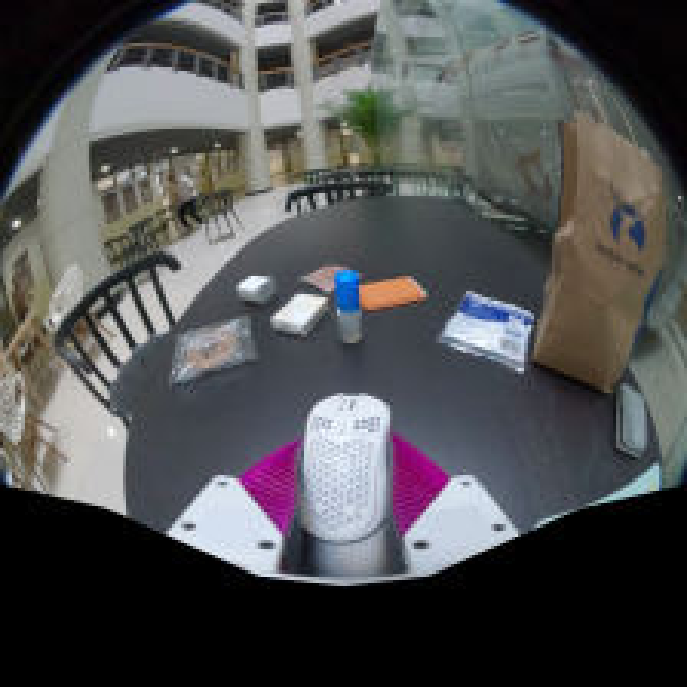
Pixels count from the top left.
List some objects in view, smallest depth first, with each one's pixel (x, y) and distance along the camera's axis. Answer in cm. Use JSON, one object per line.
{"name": "blue capped bottle", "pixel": [345, 283], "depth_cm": 26.2}
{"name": "blue white plastic packet", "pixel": [479, 326], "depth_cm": 29.6}
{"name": "clear plastic food package", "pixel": [222, 345], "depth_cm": 31.0}
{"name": "small white case", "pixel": [299, 317], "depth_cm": 32.6}
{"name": "orange rectangular case", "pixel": [391, 292], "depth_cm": 37.5}
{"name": "small white case", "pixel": [259, 289], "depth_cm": 38.6}
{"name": "clear plastic food package", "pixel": [323, 277], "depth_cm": 43.9}

